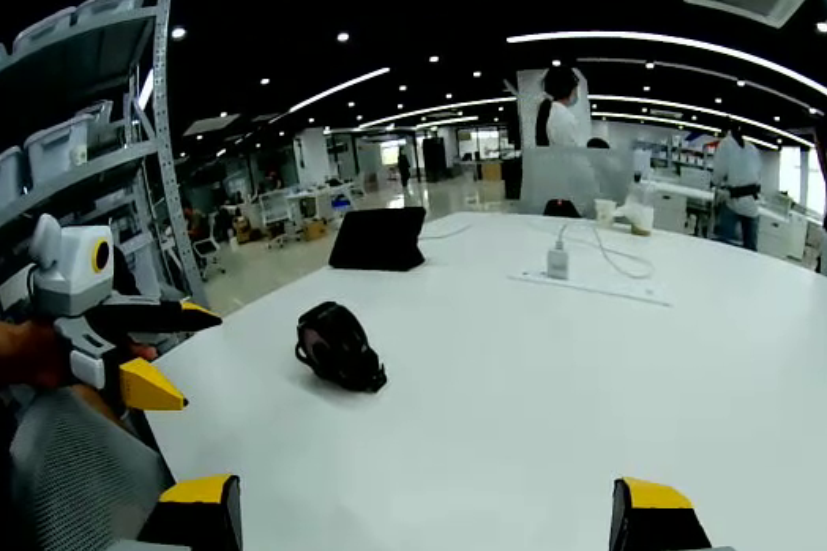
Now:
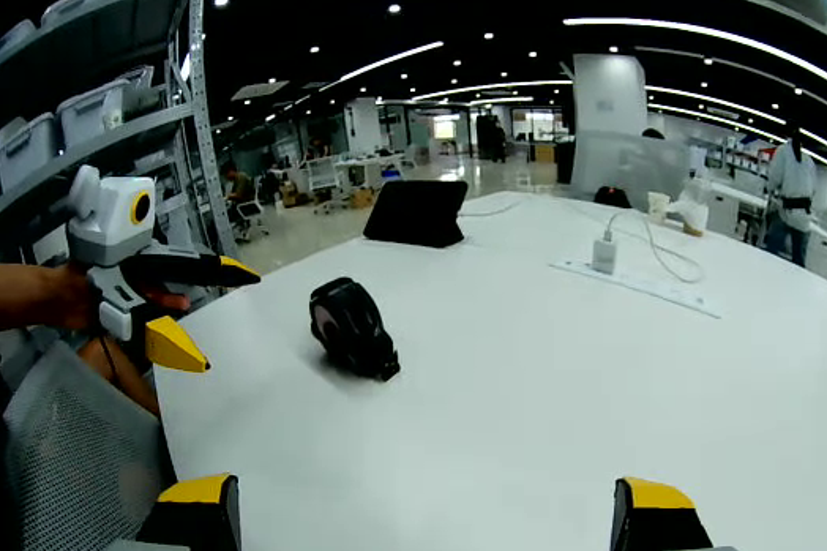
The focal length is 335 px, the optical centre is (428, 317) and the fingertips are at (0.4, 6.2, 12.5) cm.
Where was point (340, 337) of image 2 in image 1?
[330, 355]
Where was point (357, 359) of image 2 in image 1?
[347, 374]
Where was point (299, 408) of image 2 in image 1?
[292, 428]
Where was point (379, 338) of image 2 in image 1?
[366, 354]
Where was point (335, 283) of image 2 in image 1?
[321, 307]
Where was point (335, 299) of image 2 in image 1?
[324, 321]
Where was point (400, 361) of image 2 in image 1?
[387, 374]
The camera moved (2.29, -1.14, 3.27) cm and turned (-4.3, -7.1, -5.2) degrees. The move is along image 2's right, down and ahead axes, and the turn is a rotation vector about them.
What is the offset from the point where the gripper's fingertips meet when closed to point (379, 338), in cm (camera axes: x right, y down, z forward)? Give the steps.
Match in image 1: (366, 354)
Lens distortion: small
With the camera's turn undone = (366, 354) rotated by (4.3, 7.1, 5.2) degrees = (406, 325)
Disparity in x = 406 - 379 = 27 px
Pixels from centre = 406 - 428 = -22 px
Depth = (focal length * move right - pixels from centre * move ahead) / disparity = (335 * 2.29 - (-22) * 3.27) / 27 = (767.15 - (-71.94)) / 27 = 839.09 / 27 = 31.1 cm
Right of the camera = (x - centre x) * depth / focal length = (379 - 428) * 31.1 / 335 = -4.5 cm
Down from the camera = (y - centre y) * depth / focal length = (338 - 317) * 31.1 / 335 = 1.9 cm
From the fingertips = (right, down, depth) - fingertips = (-4.5, 1.9, 31.1) - (0.4, 6.2, 12.5) = (-4.9, -4.3, 18.6) cm
Between the fingers? no
